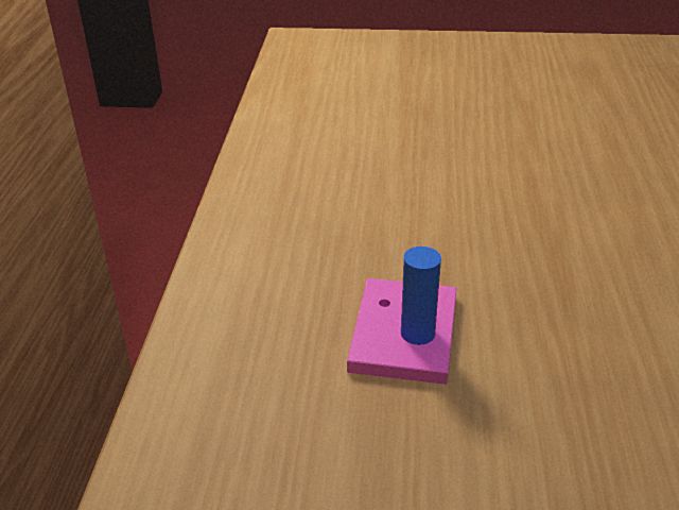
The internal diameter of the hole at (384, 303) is 0.7 centimeters.
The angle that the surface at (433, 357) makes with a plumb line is 90°.
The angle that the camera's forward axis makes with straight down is 53°.
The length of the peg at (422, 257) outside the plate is 5.1 centimeters.
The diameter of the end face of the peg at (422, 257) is 1.9 centimeters.
